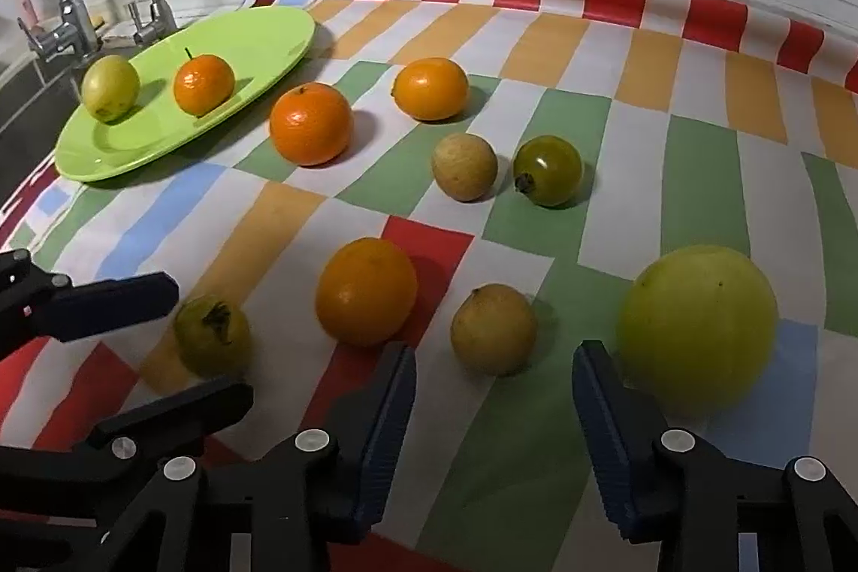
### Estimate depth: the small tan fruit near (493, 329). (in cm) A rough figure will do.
13 centimeters

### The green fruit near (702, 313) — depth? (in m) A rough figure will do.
0.11 meters

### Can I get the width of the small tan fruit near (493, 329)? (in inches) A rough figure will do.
1 inch

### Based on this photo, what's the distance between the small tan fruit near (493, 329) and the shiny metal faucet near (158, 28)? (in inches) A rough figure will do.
19 inches

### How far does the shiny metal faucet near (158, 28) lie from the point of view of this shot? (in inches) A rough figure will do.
14 inches

